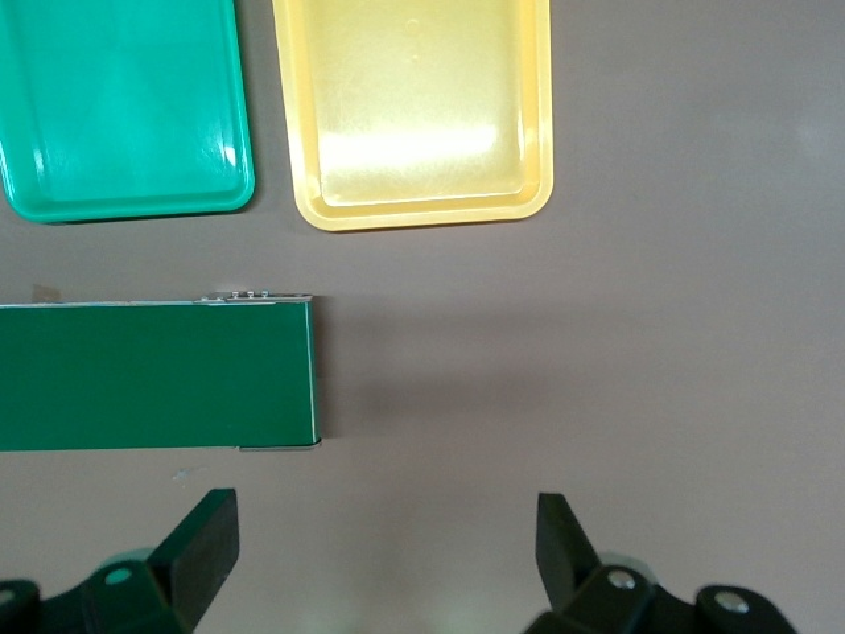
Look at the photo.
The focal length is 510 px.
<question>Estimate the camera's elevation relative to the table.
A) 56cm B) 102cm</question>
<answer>A) 56cm</answer>
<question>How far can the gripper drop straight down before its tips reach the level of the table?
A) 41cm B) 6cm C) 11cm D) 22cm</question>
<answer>A) 41cm</answer>
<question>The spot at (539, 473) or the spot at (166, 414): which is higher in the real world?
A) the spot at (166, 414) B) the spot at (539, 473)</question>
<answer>A) the spot at (166, 414)</answer>
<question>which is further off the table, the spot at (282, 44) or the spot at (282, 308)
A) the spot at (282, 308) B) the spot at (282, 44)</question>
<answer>A) the spot at (282, 308)</answer>
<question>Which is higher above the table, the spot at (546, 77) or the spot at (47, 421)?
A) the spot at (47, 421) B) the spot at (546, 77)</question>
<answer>A) the spot at (47, 421)</answer>
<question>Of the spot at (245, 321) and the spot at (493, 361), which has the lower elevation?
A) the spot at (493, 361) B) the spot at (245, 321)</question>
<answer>A) the spot at (493, 361)</answer>
